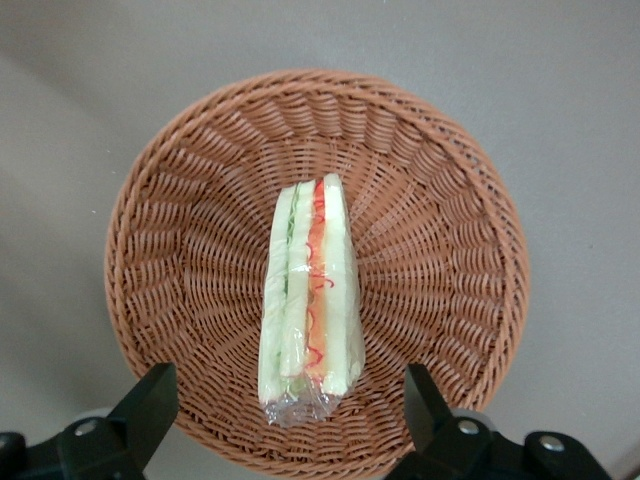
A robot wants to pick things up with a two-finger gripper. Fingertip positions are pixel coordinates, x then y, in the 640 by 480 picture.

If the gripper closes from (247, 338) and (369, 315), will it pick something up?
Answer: Yes

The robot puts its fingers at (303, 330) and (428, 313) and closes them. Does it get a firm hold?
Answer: No

